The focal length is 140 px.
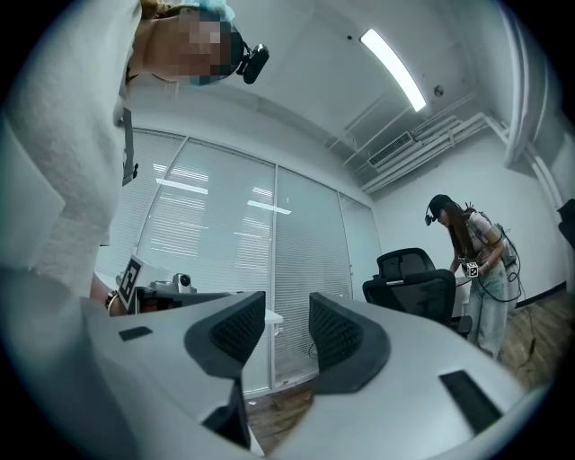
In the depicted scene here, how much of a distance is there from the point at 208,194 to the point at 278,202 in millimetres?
702

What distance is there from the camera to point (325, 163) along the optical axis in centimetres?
226.0

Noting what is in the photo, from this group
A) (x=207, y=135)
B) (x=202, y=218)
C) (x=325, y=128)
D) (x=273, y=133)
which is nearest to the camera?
(x=202, y=218)

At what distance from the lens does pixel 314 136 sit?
2.310m

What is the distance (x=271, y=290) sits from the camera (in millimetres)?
1074

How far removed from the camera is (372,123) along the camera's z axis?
1.850 meters

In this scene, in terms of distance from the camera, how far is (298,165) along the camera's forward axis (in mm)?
1843

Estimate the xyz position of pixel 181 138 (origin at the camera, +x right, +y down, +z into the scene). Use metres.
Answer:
(-1.152, -0.944, 1.094)

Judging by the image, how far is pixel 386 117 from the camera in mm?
1665

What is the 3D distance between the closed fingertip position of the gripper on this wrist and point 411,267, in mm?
739

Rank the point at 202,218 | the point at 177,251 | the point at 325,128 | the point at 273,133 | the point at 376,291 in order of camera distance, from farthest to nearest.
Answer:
the point at 325,128, the point at 273,133, the point at 202,218, the point at 177,251, the point at 376,291

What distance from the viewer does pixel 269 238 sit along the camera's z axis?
4.093 feet

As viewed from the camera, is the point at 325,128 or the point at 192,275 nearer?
the point at 192,275

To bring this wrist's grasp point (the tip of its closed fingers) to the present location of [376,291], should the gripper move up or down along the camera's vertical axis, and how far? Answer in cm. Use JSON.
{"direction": "down", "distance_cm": 32.5}

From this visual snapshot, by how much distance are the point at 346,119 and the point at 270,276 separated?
8.692 feet

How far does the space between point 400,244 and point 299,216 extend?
6.669 ft

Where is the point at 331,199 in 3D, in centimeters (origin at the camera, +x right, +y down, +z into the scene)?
(66.1, -38.5, 195.5)

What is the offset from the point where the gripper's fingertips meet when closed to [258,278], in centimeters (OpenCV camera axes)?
(-24.0, 38.5, 96.5)

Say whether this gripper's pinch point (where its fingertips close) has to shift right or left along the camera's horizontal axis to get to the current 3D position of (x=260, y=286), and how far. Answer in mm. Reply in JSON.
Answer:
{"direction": "left", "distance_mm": 224}

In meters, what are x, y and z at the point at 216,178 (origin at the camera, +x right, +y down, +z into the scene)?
(-0.694, -0.457, 1.180)

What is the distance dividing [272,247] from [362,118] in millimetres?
2361

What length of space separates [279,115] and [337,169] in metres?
1.432

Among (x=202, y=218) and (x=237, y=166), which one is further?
(x=237, y=166)

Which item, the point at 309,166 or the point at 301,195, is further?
the point at 309,166

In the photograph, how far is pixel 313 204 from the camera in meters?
1.702

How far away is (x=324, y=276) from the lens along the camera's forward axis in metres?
1.395

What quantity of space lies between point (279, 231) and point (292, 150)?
135.1 centimetres
